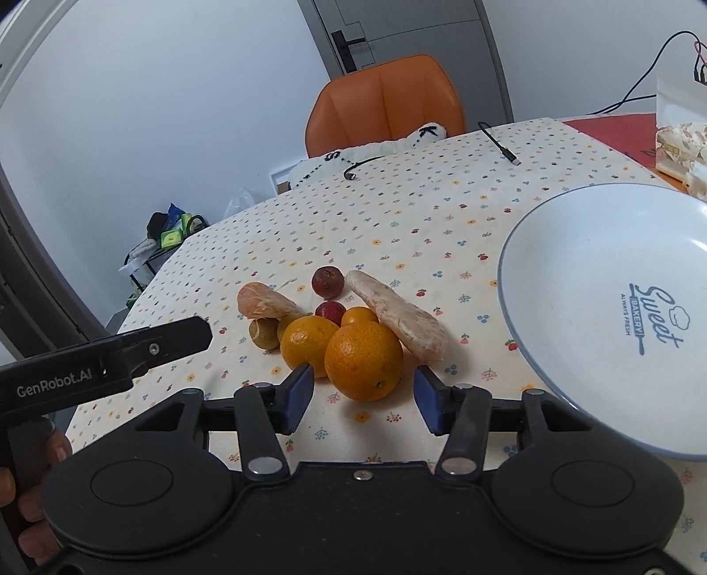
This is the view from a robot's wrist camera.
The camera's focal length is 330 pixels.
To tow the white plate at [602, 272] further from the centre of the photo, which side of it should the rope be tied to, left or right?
right
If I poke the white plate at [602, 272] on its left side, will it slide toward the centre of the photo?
no
